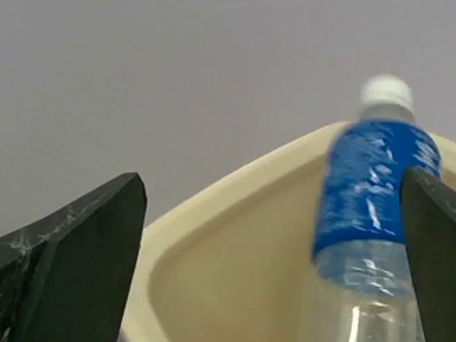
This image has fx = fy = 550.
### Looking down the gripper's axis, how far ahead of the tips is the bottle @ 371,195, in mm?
48 mm

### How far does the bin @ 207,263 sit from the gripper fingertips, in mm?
179 mm

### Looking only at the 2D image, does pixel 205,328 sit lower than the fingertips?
yes

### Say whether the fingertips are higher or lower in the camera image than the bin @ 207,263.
higher

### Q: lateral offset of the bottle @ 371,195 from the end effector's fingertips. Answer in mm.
42 mm to the right

